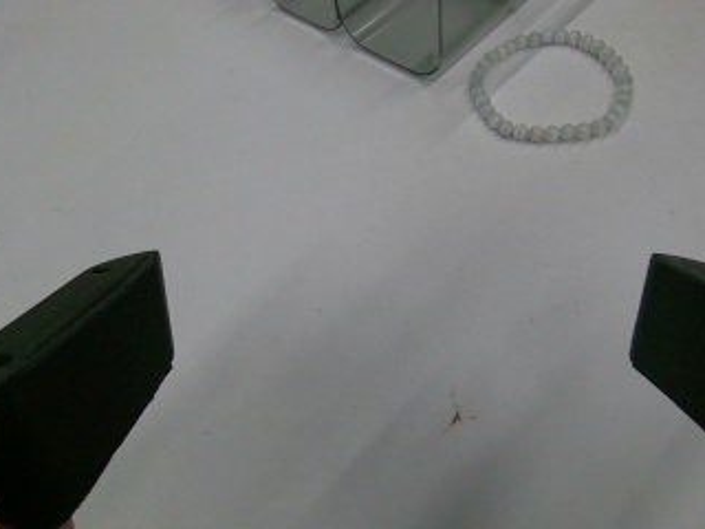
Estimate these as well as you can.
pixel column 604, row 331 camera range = 14.6 cm
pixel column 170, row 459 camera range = 15.0 cm
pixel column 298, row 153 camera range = 20.3 cm
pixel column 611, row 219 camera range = 16.3 cm
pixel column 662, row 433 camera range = 12.9 cm
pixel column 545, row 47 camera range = 20.9 cm
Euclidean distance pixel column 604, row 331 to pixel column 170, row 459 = 14.1 cm
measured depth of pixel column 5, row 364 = 6.2 cm
